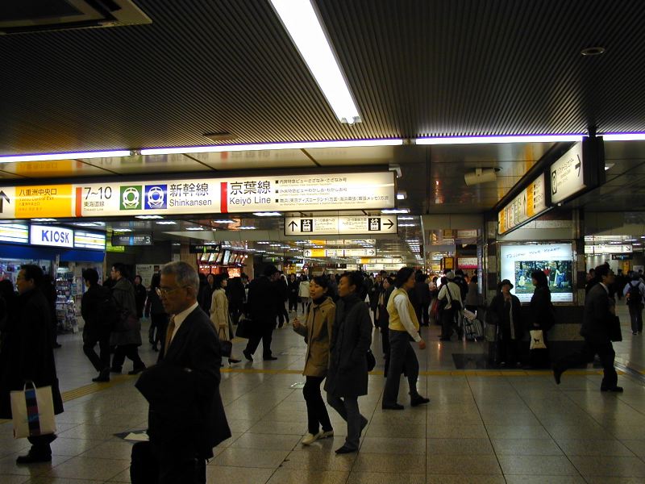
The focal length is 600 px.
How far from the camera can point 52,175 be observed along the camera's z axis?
8.91 meters

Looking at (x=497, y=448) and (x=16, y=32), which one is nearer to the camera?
(x=16, y=32)

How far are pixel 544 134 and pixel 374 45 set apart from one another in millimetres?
3154

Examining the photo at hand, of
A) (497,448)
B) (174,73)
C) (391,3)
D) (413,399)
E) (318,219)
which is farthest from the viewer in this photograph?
(318,219)

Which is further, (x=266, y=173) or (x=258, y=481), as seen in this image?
(x=266, y=173)

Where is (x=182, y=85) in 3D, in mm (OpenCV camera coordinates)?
(-1138, -1275, 4863)

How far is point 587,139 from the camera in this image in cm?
559

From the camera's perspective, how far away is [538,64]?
4.39 meters

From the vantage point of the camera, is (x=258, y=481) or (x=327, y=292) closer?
(x=258, y=481)

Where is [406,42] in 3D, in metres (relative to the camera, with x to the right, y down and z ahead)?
(0.56, -1.32, 3.96)

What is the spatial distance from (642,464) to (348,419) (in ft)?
8.14

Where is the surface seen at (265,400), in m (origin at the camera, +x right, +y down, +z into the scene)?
(-0.73, 2.04, 7.69)

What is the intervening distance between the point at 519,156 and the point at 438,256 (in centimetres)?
3274

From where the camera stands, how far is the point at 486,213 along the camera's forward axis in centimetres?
1395

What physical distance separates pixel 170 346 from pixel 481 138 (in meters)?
4.67

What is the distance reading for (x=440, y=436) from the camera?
5957 millimetres

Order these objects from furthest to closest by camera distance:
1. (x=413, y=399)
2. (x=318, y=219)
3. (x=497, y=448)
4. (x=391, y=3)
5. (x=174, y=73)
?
(x=318, y=219) → (x=413, y=399) → (x=497, y=448) → (x=174, y=73) → (x=391, y=3)

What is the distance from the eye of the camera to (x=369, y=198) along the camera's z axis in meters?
7.81

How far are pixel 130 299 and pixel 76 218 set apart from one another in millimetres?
1600

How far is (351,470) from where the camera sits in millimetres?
4934

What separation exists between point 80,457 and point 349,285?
2.88 meters

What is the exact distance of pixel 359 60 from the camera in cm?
429

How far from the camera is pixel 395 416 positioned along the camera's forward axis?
676 centimetres
